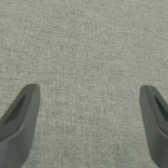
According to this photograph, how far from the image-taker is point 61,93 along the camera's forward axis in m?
0.15

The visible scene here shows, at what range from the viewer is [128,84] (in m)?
0.16

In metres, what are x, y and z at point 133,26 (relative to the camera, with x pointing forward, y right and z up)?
(0.205, 0.041, 0.048)

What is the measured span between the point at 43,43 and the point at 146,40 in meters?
0.08

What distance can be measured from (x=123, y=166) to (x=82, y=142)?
2.5 centimetres

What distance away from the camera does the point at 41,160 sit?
12.1cm

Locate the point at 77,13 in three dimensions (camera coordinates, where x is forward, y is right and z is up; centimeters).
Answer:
(19.6, -0.5, 5.6)

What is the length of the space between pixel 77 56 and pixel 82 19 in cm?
4.1

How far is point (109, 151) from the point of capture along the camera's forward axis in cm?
13.3

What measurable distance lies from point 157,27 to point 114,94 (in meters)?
0.09

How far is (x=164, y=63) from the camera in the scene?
0.19 m

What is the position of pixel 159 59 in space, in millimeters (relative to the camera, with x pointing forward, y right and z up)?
(186, 57, 18)

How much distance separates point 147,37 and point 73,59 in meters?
0.07

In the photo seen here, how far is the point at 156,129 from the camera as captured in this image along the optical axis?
0.277 ft

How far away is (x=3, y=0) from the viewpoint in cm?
18.4

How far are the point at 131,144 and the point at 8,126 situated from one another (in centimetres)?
8.0

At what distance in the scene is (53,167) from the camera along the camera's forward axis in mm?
121

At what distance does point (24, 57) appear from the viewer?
156 mm
